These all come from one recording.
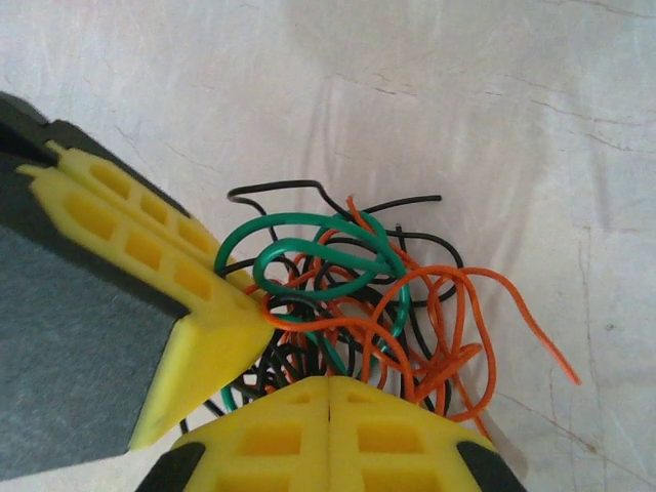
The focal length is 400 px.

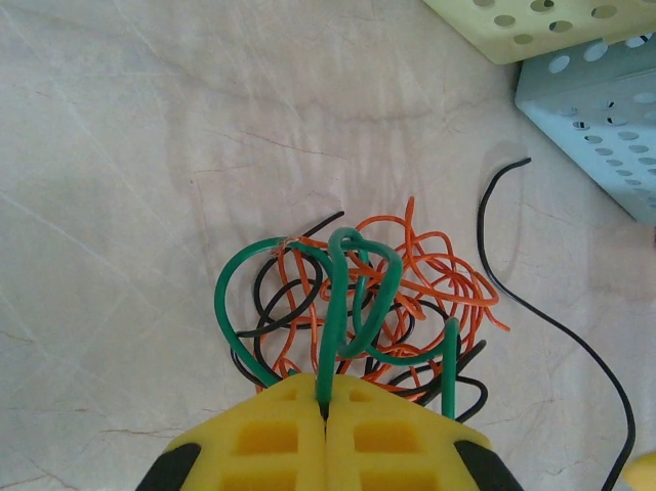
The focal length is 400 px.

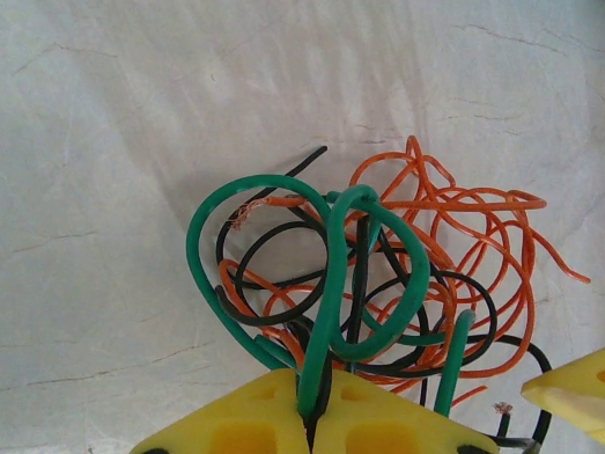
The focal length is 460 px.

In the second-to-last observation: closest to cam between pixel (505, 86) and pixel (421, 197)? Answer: Pixel (421, 197)
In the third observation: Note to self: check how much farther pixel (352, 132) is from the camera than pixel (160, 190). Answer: 0.028 metres
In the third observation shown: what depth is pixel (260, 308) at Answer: 0.132 metres
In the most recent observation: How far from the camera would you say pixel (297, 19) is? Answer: 0.127 metres
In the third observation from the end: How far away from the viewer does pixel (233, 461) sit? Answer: 0.060 metres
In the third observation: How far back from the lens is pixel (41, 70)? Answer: 0.097 metres
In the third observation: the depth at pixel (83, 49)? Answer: 0.101 metres
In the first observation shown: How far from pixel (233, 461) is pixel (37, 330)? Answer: 0.037 metres
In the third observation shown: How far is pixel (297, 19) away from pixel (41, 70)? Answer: 0.067 metres
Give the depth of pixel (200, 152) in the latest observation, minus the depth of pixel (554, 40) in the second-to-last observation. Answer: -0.049 metres
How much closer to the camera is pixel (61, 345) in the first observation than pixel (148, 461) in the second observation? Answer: 0.054 metres
